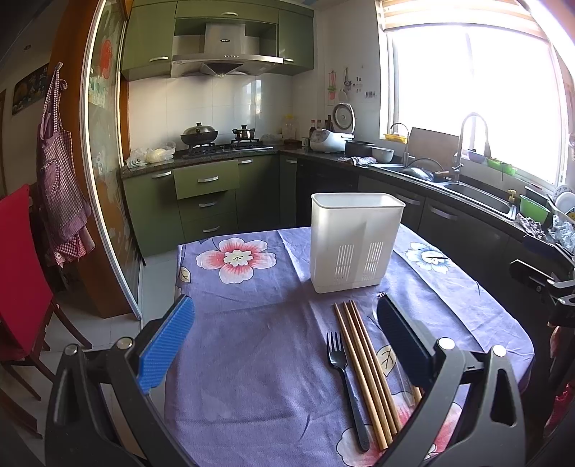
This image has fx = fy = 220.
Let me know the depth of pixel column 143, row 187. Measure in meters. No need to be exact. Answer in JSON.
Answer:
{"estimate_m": 1.3}
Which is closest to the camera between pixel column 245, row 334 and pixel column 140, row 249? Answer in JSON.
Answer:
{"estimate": "pixel column 245, row 334"}
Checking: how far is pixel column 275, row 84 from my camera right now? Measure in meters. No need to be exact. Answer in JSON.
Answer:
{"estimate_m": 2.0}
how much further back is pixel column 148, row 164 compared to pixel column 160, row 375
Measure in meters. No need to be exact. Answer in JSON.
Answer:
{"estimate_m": 1.4}
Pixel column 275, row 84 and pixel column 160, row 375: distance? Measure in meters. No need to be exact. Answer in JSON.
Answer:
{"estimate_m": 2.6}
